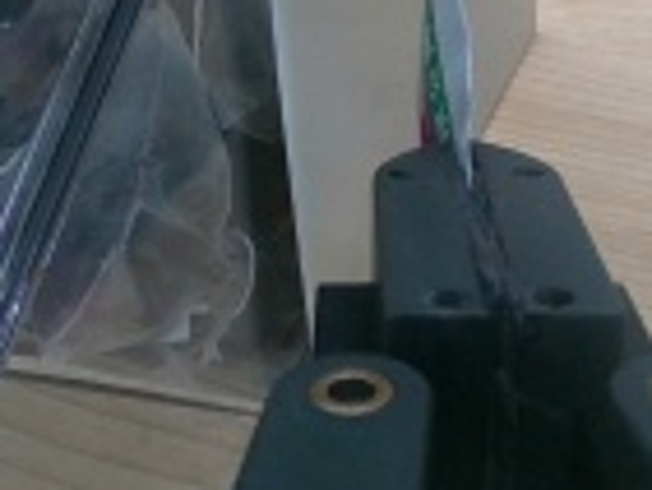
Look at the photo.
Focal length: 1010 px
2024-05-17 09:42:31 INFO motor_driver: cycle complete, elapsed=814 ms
<question>Is the point near (446, 43) out past 210 mm from the camera? (Y/N)</question>
<answer>N</answer>
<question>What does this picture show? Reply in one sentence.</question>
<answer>A dark gripper with a thin white, green and red item upright at its jaws stands over a pale wood-grain surface, beside a pale upright panel and some crinkled clear plastic.</answer>
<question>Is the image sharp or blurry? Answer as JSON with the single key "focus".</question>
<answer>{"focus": "blurry"}</answer>
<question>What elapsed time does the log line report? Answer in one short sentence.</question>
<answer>The elapsed time is 814 ms.</answer>
<question>I want to know how far the spot at pixel (113, 450) is from the point near (446, 43). Measure in mm.</question>
<answer>121</answer>
<question>Estimate the camera's range to the spot at pixel (113, 450). Measure in mm.</question>
<answer>206</answer>
<question>What is the distance between the spot at pixel (547, 11) and the spot at pixel (640, 104), measured point to point? Measure in mm.</question>
<answer>45</answer>
